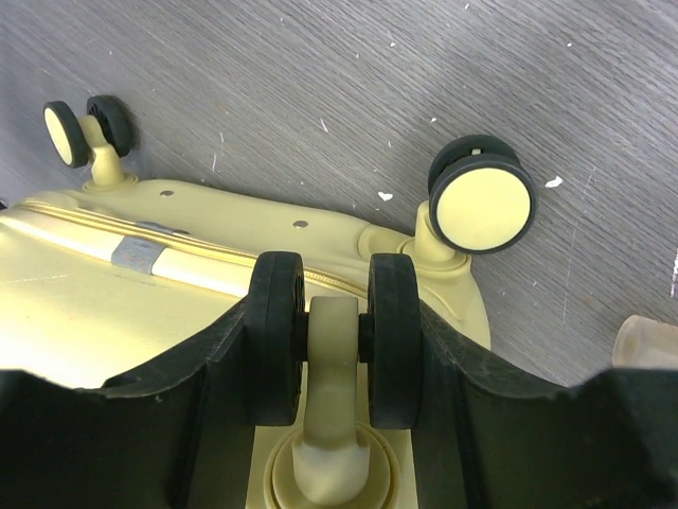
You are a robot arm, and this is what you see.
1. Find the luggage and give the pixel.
(95,318)
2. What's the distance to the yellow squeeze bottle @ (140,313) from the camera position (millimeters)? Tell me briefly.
I can't see the yellow squeeze bottle here.
